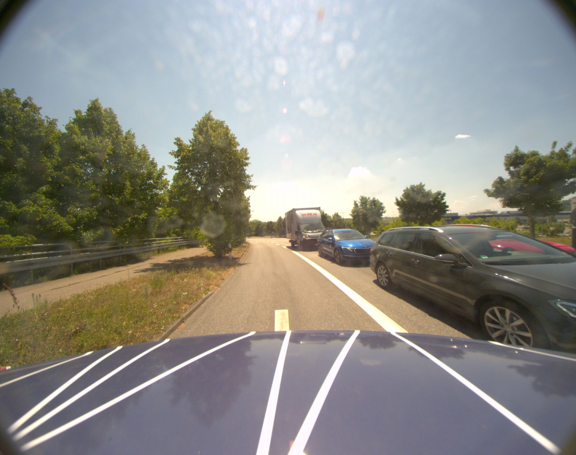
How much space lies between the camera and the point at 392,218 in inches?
2246

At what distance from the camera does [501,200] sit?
2020 cm

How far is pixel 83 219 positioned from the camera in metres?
7.88

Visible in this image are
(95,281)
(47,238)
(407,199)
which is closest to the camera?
(95,281)

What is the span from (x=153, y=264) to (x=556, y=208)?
3903cm

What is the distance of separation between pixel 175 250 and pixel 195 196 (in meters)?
7.55

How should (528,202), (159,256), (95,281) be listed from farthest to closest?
(528,202) → (159,256) → (95,281)

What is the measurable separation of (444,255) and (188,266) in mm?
9817

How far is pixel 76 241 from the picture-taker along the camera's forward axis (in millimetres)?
7934

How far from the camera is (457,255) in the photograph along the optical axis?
121 inches

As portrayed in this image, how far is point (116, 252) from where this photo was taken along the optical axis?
10.5m

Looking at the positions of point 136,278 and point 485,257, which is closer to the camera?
point 485,257

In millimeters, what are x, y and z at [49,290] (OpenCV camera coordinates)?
(-7044, 1785, 5934)

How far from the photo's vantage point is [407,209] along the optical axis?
3175cm

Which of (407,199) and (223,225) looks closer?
(223,225)

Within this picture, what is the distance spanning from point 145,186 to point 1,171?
483 cm

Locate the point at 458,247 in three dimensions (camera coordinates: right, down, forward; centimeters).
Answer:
(273, 28, 326)

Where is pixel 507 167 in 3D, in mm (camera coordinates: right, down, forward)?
(20522, -5870, 18980)

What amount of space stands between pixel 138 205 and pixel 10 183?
16.0ft

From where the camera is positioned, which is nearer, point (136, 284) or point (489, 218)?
point (136, 284)

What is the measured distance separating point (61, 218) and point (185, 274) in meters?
5.60

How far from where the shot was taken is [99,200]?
10.6 metres

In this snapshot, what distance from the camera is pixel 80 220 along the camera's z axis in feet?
25.9
